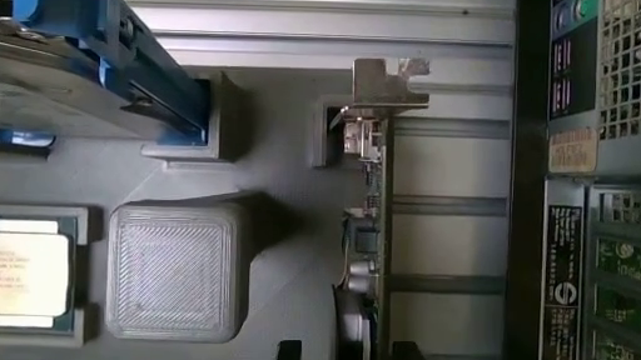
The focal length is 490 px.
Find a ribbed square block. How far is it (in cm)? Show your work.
Position in the image: (175, 266)
Endpoints: (108, 266), (248, 273)
Size in the image = sqrt((248 - 108)^2 + (273 - 266)^2) = 140 px
Physical size ≈ 2.9 cm
Depth = focal length * physical size / size in the image = 490 * 2.9 / 140 = 10.2 cm
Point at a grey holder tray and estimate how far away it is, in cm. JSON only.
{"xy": [286, 185], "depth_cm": 24.3}
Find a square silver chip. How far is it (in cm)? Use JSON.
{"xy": [25, 271], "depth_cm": 22.5}
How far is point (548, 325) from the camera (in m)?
0.23
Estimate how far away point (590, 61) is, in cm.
19.9
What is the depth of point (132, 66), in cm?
12.4
